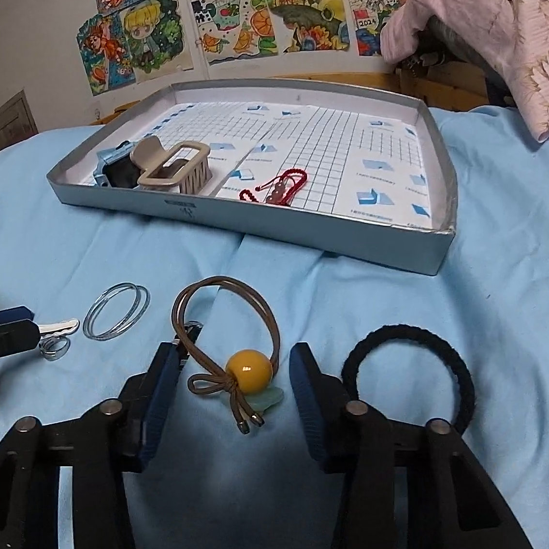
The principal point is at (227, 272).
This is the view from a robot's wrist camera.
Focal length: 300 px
[request] Along the camera axes (x right, y down, z forward), how far is the yellow bead from the camera in each direction? Give signed values in cm.
[reply] 0.7, 3.4, 10.8
